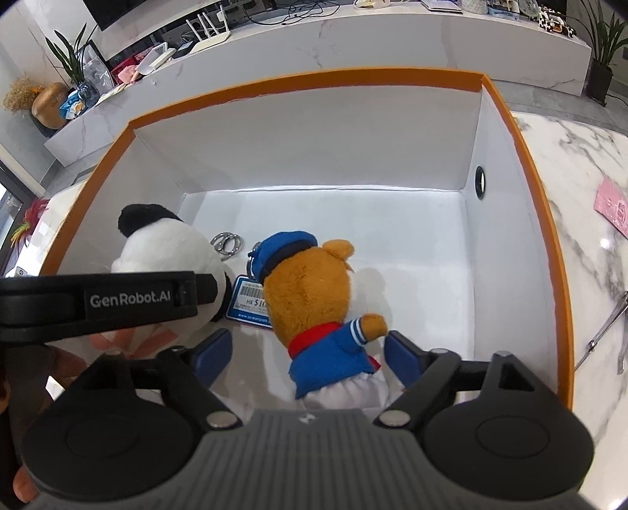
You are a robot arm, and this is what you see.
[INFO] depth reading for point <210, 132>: 0.213 meters
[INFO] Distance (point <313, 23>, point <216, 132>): 1.066 meters
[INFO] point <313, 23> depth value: 0.866 meters
